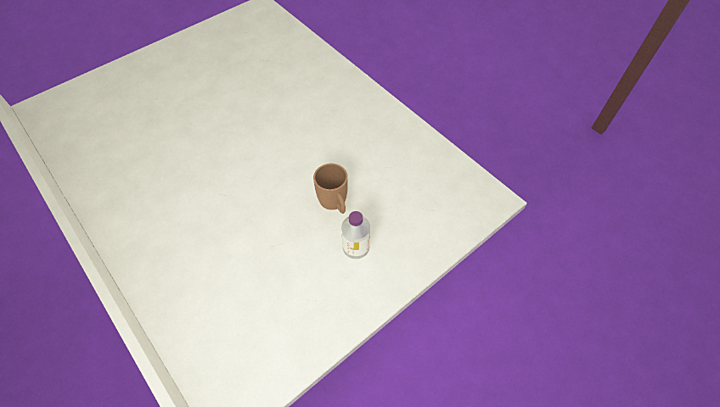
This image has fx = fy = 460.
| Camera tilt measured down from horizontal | 56 deg |
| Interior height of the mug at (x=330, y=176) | 3.6 in |
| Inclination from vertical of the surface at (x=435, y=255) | 90 deg |
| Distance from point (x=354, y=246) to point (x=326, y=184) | 8.4 in |
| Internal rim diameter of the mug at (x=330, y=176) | 2.8 in |
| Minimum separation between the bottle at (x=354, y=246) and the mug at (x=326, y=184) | 1.7 in |
